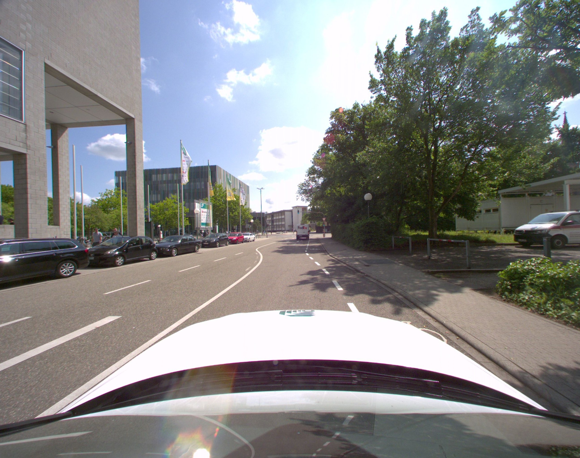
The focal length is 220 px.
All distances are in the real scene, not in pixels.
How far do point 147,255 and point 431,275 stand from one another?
13.8 m

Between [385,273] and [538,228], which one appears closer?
[385,273]

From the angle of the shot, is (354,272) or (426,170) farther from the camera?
(426,170)

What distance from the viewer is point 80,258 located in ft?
28.0

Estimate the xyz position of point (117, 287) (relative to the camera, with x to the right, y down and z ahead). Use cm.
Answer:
(-496, 166, 610)

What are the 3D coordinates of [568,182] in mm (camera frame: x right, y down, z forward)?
(21057, -3403, 16650)

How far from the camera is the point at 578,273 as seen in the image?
3.89m

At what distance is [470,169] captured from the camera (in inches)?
604

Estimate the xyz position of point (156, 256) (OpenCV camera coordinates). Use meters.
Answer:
(-8.36, 1.72, 13.14)

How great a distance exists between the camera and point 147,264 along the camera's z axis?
11199mm

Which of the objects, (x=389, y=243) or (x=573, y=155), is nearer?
(x=389, y=243)

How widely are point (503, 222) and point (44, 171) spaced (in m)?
34.6

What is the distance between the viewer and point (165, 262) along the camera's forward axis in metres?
11.7

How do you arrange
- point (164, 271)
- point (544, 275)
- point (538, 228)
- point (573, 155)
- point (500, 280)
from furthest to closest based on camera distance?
point (573, 155)
point (538, 228)
point (164, 271)
point (500, 280)
point (544, 275)

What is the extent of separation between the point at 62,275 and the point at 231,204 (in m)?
39.1

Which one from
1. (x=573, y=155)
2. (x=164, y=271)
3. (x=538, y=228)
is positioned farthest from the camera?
(x=573, y=155)

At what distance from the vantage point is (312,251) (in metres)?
15.7

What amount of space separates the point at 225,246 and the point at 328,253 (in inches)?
573

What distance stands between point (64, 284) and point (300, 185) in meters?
30.7

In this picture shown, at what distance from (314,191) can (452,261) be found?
1188 inches

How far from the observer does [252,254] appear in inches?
551

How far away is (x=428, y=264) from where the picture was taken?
26.6ft

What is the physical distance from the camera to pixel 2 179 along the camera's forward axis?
15.9 m
